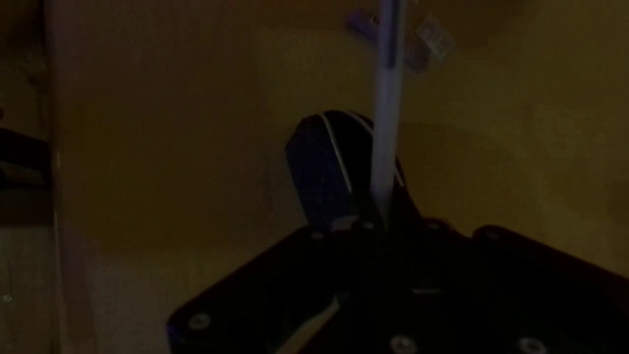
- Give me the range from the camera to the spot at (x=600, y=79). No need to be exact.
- 47 cm.
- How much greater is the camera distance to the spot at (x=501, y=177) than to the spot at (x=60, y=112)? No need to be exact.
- 12 cm.
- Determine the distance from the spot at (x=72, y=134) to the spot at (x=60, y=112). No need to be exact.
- 2 cm.
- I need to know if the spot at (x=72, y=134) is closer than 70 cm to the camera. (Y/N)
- Y.
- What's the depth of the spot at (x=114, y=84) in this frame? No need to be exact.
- 30 cm.
